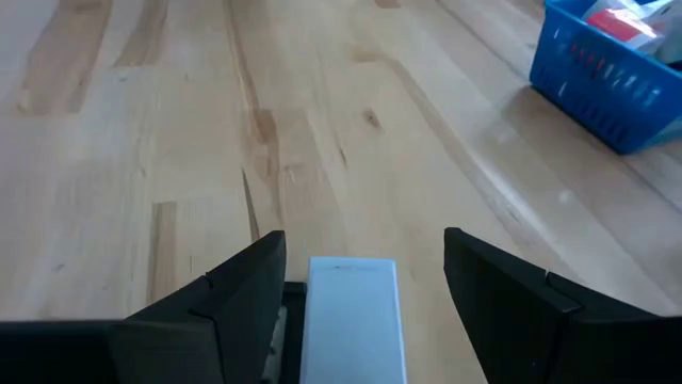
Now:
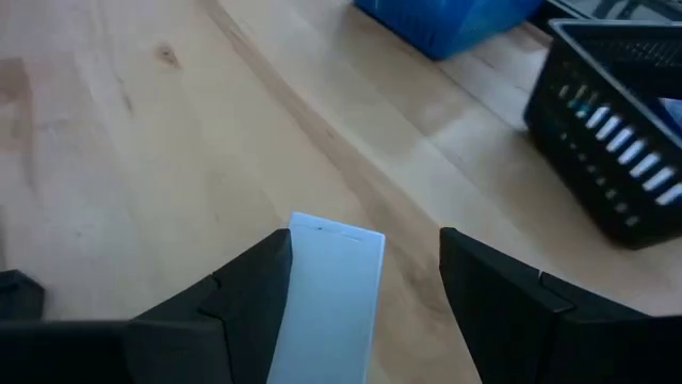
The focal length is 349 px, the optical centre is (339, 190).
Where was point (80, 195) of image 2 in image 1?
[310, 228]
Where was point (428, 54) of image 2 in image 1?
[615, 148]
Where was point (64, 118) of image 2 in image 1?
[298, 162]
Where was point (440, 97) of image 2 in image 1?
[624, 193]
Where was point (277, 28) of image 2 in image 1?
[462, 104]
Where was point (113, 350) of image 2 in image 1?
on the gripper
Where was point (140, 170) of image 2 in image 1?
[352, 215]
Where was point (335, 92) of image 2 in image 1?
[515, 172]
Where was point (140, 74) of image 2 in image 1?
[351, 132]
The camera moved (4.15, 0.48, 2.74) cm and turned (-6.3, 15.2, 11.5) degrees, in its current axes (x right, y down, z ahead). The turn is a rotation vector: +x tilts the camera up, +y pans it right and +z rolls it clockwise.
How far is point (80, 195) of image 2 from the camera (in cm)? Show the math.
Same point in image 1: (310, 228)
Lens distortion: small
Without the rotation = (310, 228) rotated by (6.3, -15.2, -11.5) degrees = (218, 205)
Parallax in x = 218 − 80 = 138 px
Pixels from centre = 218 − 339 = -121 px
Depth = (focal length × move right − pixels from centre × move ahead) / parallax = (349 × 4.15 − (-121) × 2.74) / 138 = (1448.35 − (-331.54)) / 138 = 1779.89 / 138 = 12.9 cm
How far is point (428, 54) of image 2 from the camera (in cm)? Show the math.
Same point in image 1: (615, 148)
Lens distortion: small
Without the rotation = (615, 148) rotated by (6.3, -15.2, -11.5) degrees = (478, 78)
Parallax in x = 478 − 428 = 50 px
Pixels from centre = 478 − 339 = 139 px
Depth = (focal length × move right − pixels from centre × move ahead) / parallax = (349 × 4.15 − 139 × 2.74) / 50 = (1448.35 − 380.86) / 50 = 1067.49 / 50 = 21.3 cm
